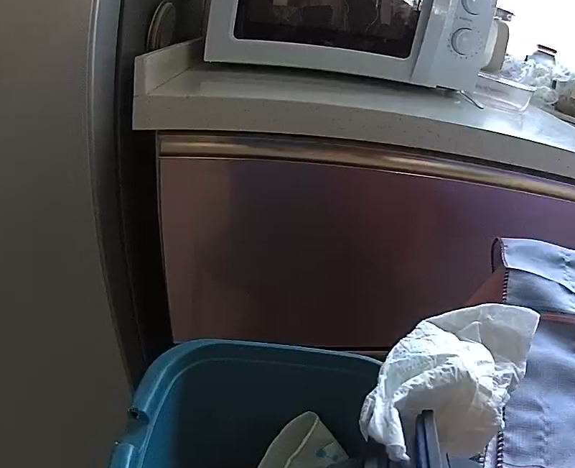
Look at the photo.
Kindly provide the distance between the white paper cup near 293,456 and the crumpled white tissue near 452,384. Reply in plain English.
The real-world distance between the white paper cup near 293,456 and the crumpled white tissue near 452,384 is approximately 0.24 m.
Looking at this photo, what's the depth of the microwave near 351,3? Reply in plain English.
The microwave near 351,3 is at a depth of 0.61 m.
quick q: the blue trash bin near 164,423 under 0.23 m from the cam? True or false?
False
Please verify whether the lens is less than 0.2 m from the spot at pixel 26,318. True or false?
False
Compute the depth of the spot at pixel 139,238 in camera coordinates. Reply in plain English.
Looking through the camera, the spot at pixel 139,238 is about 0.60 m away.
